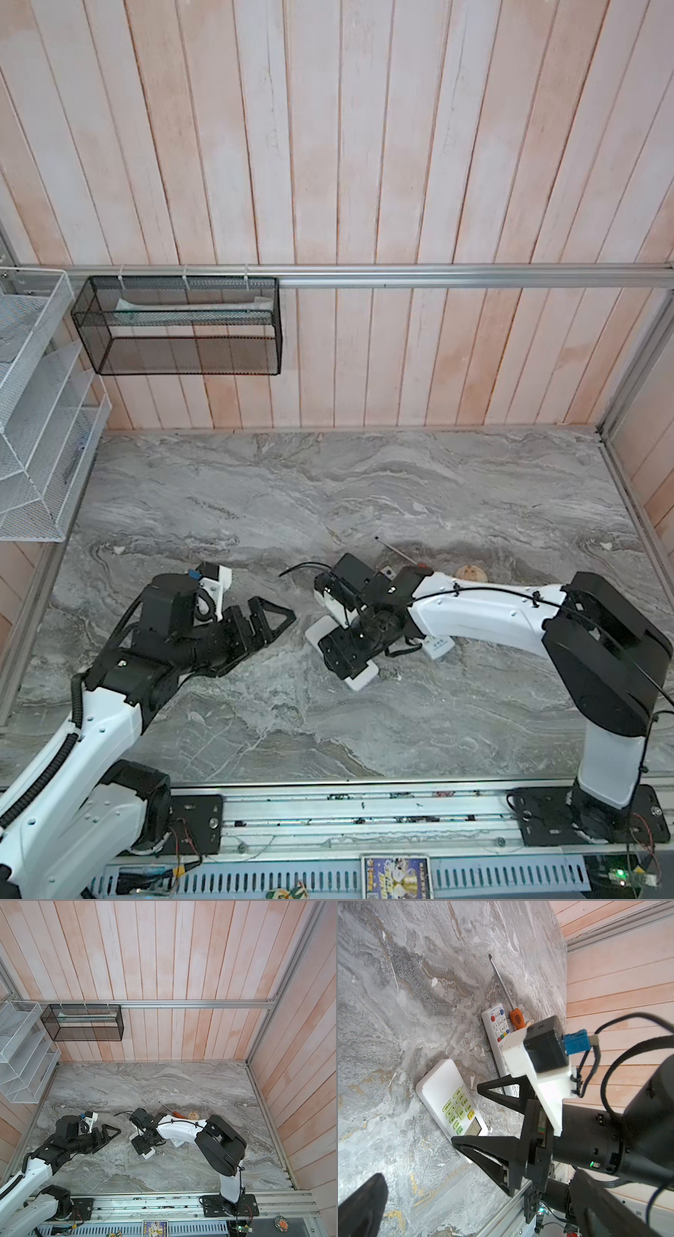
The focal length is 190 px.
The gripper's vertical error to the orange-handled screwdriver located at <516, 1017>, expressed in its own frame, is 0.7 inches up.
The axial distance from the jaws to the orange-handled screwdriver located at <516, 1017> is 11.9 inches.
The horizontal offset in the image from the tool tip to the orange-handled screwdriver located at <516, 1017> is 3.0 inches to the right.
